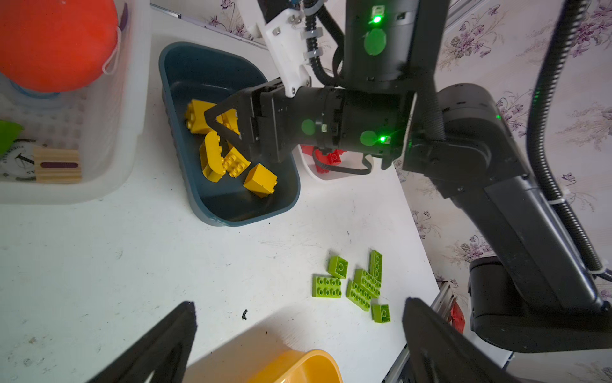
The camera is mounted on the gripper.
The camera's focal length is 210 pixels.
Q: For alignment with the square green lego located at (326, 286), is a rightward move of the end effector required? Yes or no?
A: Yes
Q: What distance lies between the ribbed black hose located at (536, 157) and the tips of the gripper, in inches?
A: 7.6 inches
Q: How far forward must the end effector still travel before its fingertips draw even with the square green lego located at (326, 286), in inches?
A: 8.3 inches
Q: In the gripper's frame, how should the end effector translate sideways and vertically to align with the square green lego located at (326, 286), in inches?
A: Right by 1.7 inches and down by 9.3 inches
